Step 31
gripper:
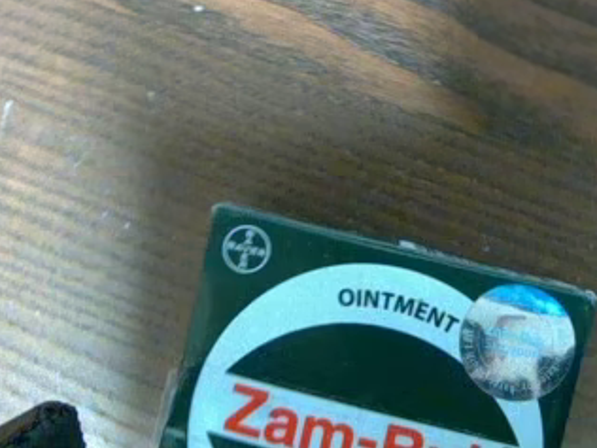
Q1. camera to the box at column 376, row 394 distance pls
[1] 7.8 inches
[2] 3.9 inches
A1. 2

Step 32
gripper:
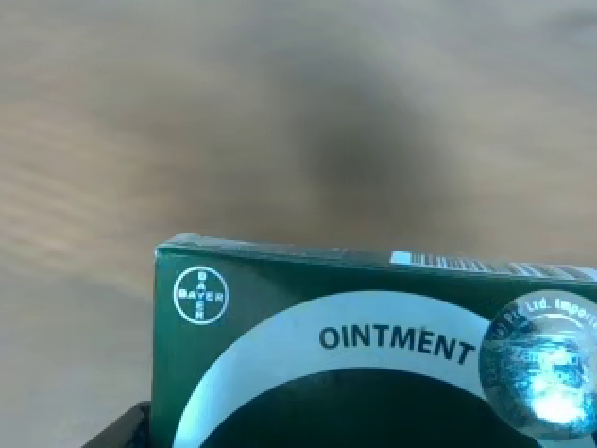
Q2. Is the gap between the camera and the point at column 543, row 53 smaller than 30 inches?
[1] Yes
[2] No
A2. 1

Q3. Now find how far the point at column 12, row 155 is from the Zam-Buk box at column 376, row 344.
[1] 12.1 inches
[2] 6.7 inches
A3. 1

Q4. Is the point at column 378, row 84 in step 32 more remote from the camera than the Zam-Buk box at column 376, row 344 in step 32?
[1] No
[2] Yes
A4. 2

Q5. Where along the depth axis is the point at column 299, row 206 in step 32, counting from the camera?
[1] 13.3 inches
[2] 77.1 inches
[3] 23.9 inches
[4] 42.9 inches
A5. 1

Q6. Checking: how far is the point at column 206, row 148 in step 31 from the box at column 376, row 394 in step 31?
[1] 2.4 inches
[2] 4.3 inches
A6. 1

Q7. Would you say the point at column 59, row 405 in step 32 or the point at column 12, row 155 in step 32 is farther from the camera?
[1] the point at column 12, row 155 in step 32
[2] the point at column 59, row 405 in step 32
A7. 1

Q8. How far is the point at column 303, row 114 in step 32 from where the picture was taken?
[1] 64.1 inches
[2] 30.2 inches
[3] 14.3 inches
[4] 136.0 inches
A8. 3

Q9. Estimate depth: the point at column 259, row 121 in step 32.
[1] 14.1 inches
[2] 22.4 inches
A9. 1

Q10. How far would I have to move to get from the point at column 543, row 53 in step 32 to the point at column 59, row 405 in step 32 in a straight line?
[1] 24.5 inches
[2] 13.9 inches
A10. 2

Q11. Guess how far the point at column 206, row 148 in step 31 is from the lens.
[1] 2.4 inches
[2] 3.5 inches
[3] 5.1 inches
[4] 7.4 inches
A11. 3

